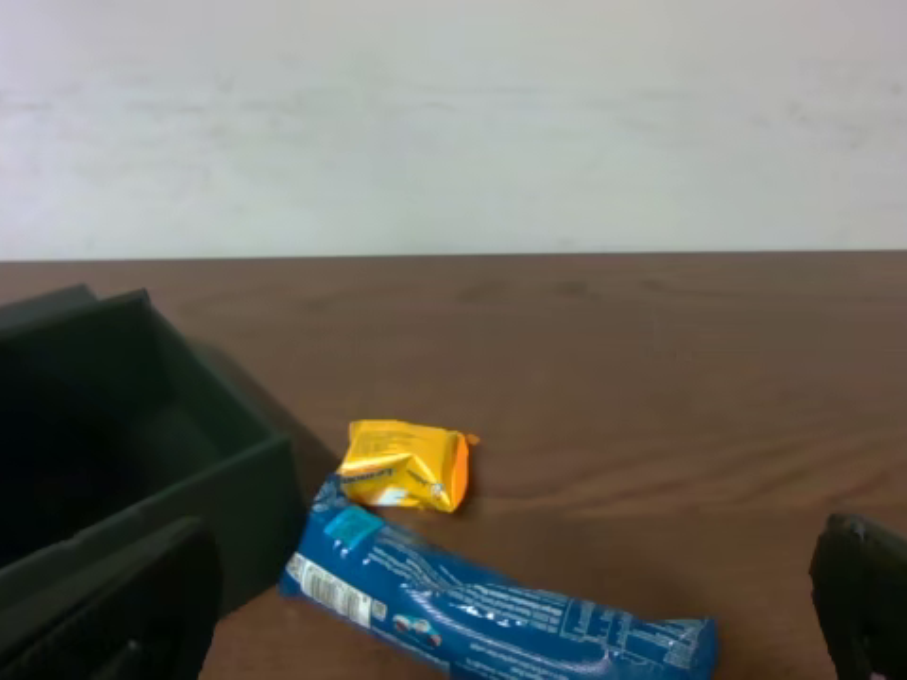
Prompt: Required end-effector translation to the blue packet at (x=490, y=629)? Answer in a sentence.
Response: The TCP reaches the blue packet at (x=490, y=629) after a tool-frame translation of 0.3in left, 4.6in down and 3.4in forward.

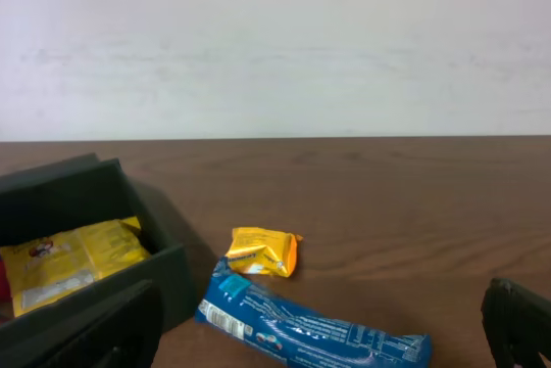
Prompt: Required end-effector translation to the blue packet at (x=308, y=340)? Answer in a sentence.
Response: The TCP reaches the blue packet at (x=308, y=340) after a tool-frame translation of 0.3in left, 4.6in down and 3.4in forward.

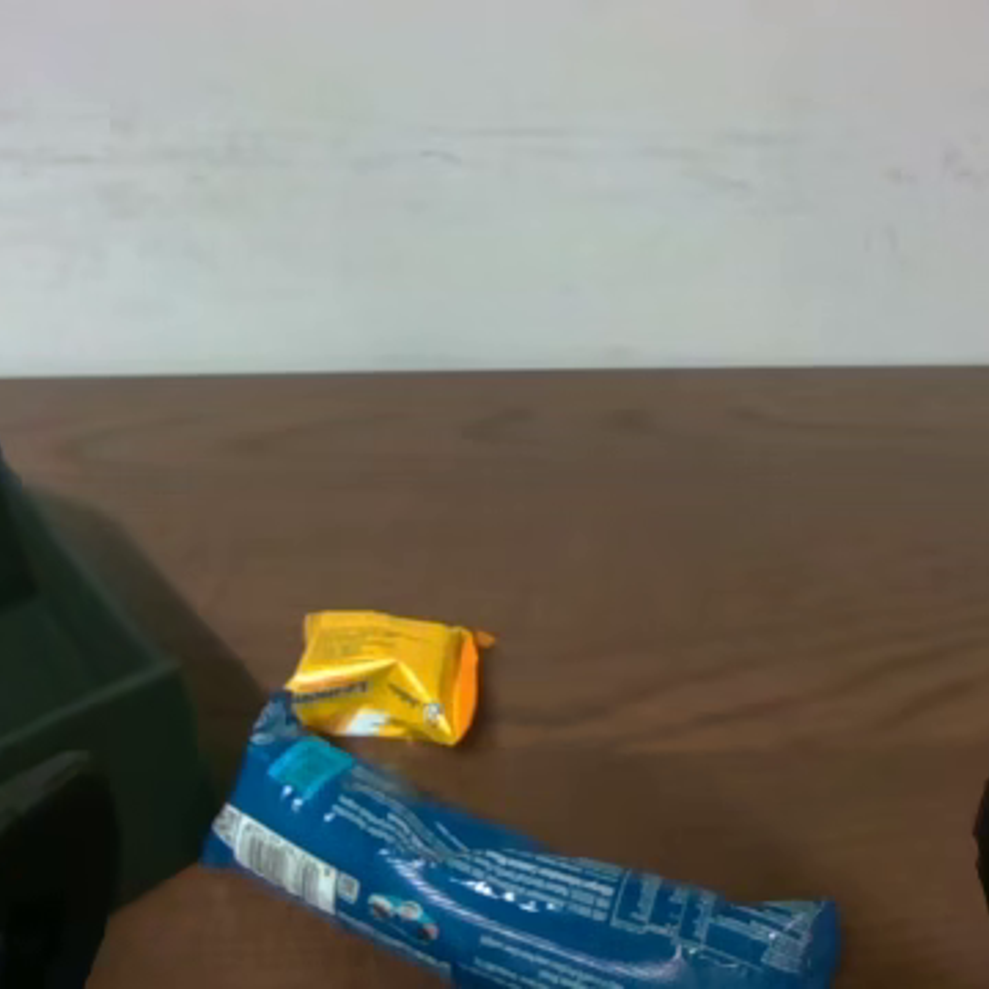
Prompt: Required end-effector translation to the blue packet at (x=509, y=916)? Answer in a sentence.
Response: The TCP reaches the blue packet at (x=509, y=916) after a tool-frame translation of 0.3in left, 4.6in down and 3.4in forward.

